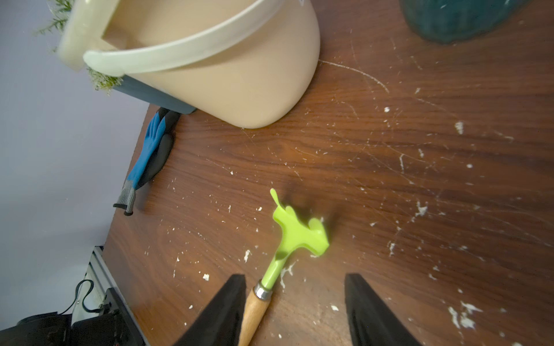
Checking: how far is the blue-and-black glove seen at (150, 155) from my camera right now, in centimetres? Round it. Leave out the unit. 43
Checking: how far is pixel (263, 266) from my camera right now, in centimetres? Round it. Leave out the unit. 22
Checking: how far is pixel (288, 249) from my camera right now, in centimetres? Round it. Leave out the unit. 20
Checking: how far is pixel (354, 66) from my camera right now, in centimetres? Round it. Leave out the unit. 22
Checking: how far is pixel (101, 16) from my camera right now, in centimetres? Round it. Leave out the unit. 11
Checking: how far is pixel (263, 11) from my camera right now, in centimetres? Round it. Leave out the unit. 14
